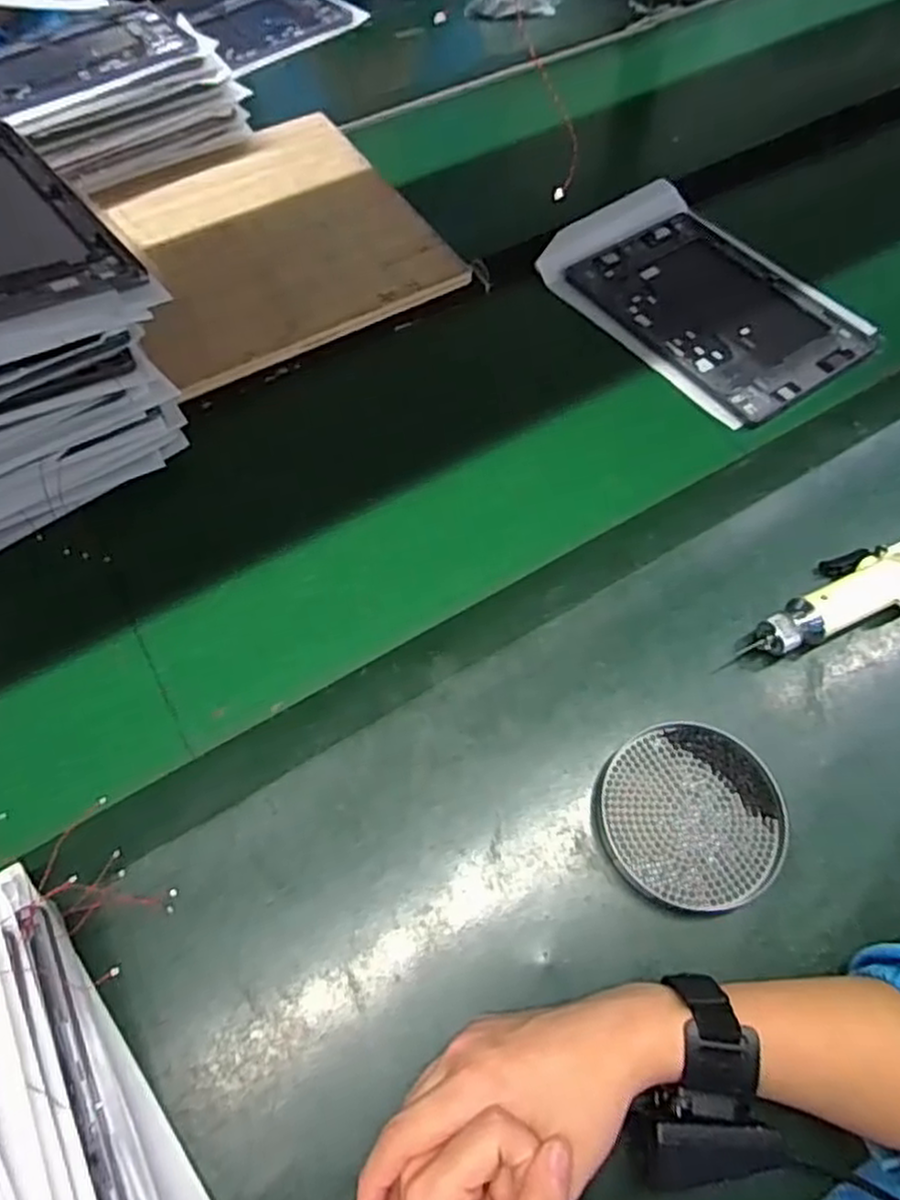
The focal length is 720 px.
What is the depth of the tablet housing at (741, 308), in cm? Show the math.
Opposite edges: (566, 270), (877, 344)
True span ≈ 30.9 cm
Span in the image = sqrt((877 - 566)^2 + (344 - 270)^2) = 320 px
Depth = focal length * true span / span in the image = 720 * 30.9 / 320 = 69.5 cm
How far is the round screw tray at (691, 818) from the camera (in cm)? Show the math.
Opposite edges: (593, 818), (788, 818)
True span ≈ 12.6 cm
Span in the image = 788 - 593 = 195 px
Depth = focal length * true span / span in the image = 720 * 12.6 / 195 = 46.5 cm
